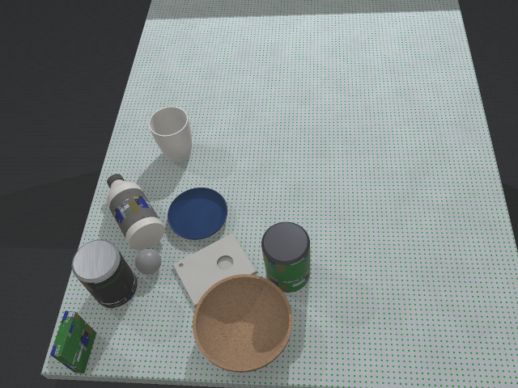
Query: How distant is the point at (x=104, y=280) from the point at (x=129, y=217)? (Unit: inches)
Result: 6
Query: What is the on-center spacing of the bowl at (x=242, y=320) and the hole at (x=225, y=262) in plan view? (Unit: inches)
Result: 5
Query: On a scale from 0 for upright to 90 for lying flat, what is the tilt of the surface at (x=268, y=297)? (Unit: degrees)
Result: 37
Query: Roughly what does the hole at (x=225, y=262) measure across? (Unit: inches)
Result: 1
